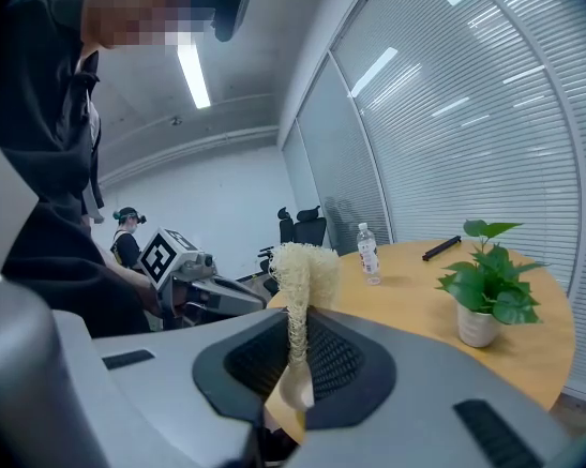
For the point at (198,297) and the point at (235,123), whose distance to the camera is larger?
A) the point at (235,123)
B) the point at (198,297)
Answer: A
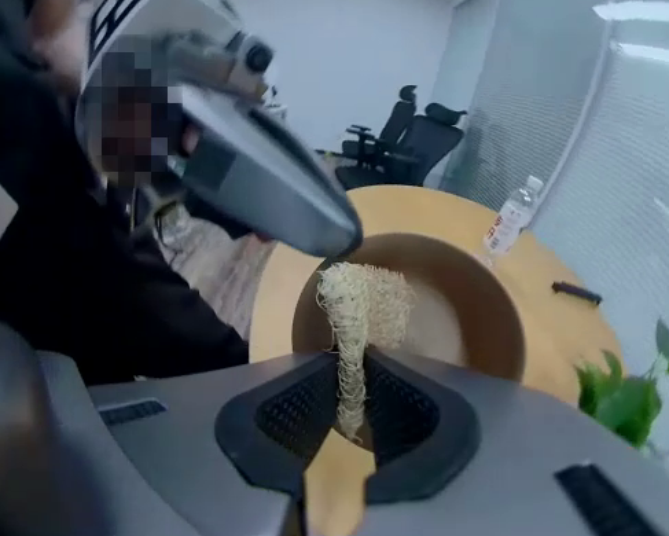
For the point at (447,121) and the point at (361,164), whose distance to the camera is larger?
A) the point at (361,164)
B) the point at (447,121)
Answer: A
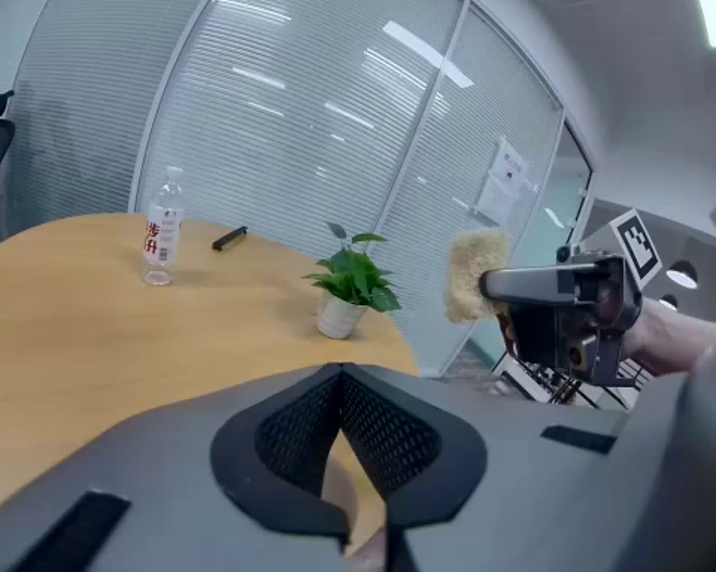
For the point at (187,373) and the point at (364,134), whose distance to the camera is larger?
A) the point at (187,373)
B) the point at (364,134)
Answer: B
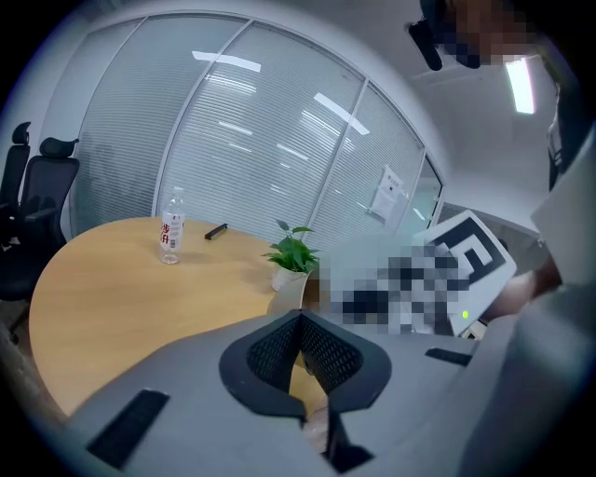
For the point at (346,347) and the point at (344,143), whose distance to the camera is larger?
A) the point at (346,347)
B) the point at (344,143)
Answer: B
